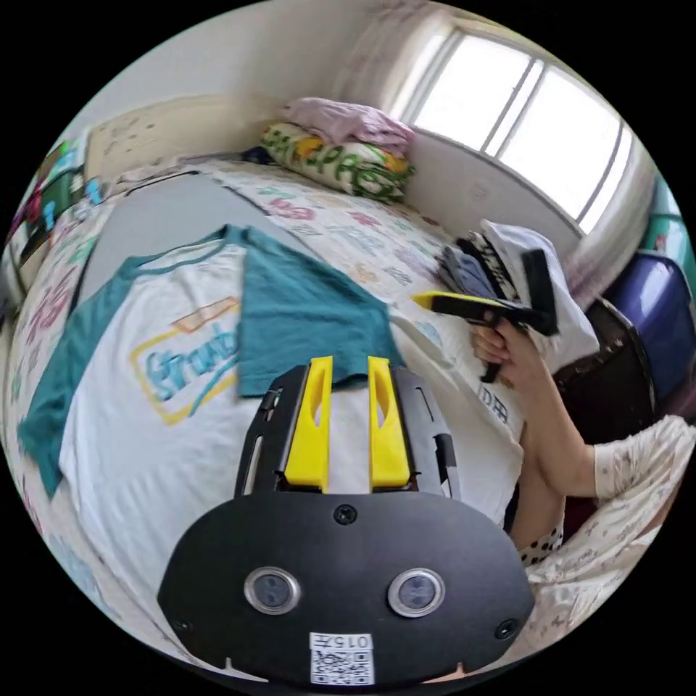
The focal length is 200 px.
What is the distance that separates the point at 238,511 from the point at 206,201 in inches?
34.36

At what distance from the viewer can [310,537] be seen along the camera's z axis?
40 millimetres

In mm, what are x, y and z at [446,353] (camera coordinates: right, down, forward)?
(213, -5, 420)

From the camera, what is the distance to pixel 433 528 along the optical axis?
0.133 feet

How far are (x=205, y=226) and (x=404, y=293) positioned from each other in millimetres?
560

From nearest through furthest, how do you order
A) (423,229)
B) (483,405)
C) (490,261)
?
1. (483,405)
2. (490,261)
3. (423,229)

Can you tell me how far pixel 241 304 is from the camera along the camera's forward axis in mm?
293

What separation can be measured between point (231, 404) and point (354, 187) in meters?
1.358

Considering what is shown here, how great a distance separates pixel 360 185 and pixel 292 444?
1.438 meters

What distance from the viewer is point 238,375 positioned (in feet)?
0.754

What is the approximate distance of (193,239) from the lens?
0.352 metres

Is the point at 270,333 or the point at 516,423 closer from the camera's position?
the point at 270,333

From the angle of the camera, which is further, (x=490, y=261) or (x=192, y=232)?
(x=490, y=261)

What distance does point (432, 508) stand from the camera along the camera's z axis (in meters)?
0.046

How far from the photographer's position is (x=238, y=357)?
0.817ft

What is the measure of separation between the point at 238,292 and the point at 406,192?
1651 millimetres

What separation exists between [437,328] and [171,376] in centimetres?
51.9

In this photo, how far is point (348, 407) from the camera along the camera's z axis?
25.8 cm

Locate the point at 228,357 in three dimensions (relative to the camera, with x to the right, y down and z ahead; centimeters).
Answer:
(-16.2, 0.2, 24.6)

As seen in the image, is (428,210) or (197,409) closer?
(197,409)

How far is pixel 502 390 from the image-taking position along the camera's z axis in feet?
1.409

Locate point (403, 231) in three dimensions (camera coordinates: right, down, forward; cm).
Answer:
(26.4, -60.6, 87.2)

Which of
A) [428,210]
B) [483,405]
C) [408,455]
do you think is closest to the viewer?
[408,455]
